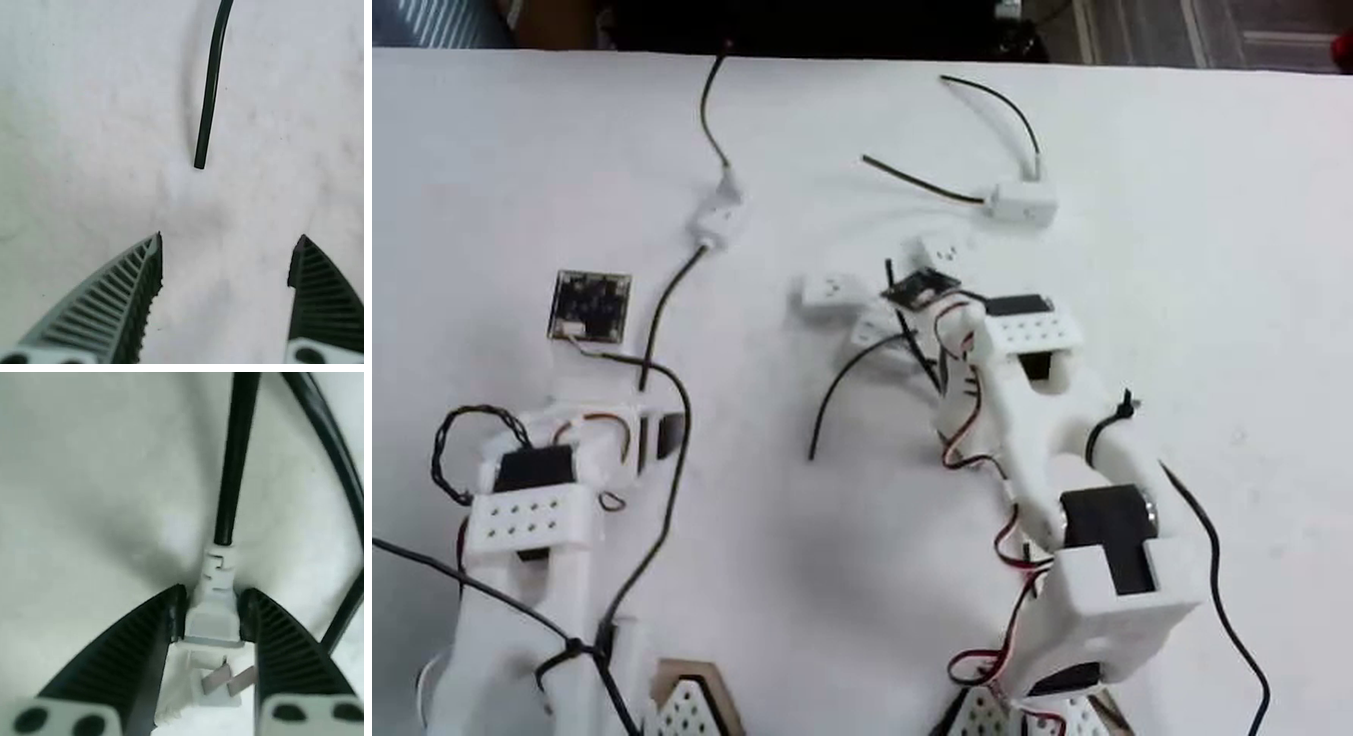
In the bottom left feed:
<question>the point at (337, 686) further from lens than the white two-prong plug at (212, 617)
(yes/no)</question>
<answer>No</answer>
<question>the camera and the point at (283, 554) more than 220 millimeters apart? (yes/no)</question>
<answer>No</answer>
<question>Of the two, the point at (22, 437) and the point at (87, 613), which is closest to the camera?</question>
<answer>The point at (22, 437)</answer>
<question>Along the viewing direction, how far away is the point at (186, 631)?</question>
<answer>127 millimeters</answer>
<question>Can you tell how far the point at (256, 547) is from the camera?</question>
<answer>121 millimeters</answer>
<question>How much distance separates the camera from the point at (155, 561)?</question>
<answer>128 millimeters</answer>
